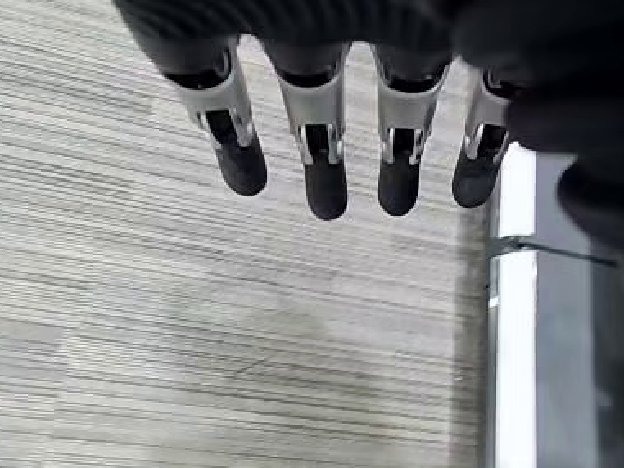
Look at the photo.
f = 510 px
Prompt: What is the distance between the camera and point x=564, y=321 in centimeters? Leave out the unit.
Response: 44.5

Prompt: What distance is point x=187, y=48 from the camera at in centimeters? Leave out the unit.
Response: 9.9

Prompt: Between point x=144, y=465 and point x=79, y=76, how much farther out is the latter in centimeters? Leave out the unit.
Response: 14.8

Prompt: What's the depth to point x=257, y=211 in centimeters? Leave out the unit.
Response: 62.2

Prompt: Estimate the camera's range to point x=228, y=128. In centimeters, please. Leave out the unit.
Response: 15.1

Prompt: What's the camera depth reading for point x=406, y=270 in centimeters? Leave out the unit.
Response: 60.3

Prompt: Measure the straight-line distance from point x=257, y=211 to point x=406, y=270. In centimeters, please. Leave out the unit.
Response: 18.9

